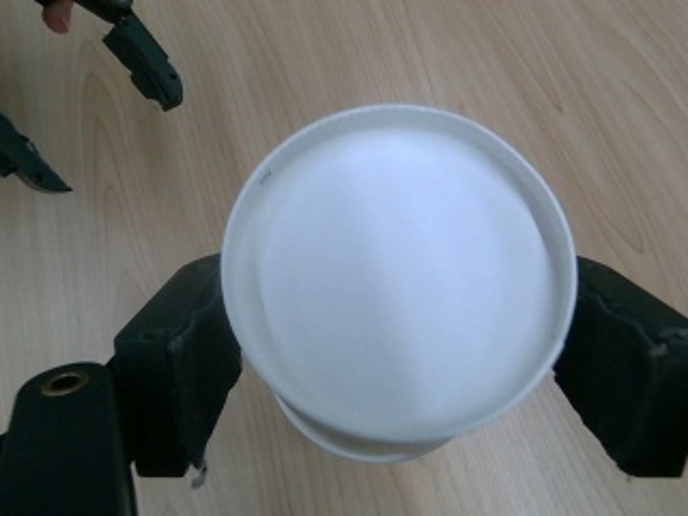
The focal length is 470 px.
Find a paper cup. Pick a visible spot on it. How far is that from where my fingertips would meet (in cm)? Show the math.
Where the fingertips would meet: pixel (388, 284), depth ≈ 11.2 cm
Paper cup: pixel (400, 267), depth ≈ 7.8 cm
Forward = object depth − fingertip depth = 7.8 − 11.2 = -3.4 cm
Right of the fingertips ≈ -0.1 cm
Down from the fingertips ≈ -0.5 cm
Straight-line distance = √(forward² + right² + down²) = √((-3.4)² + (-0.1)² + (-0.5)²) = 3.4 cm
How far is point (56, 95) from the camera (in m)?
0.308
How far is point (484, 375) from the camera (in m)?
0.073
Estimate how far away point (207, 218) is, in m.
0.279
